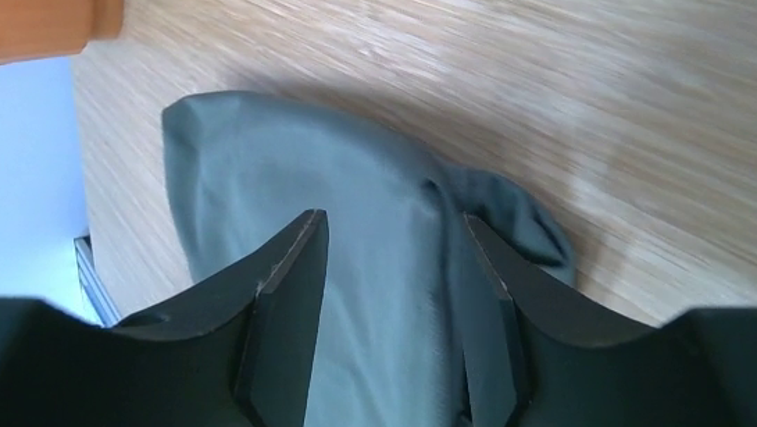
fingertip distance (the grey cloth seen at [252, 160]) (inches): 5
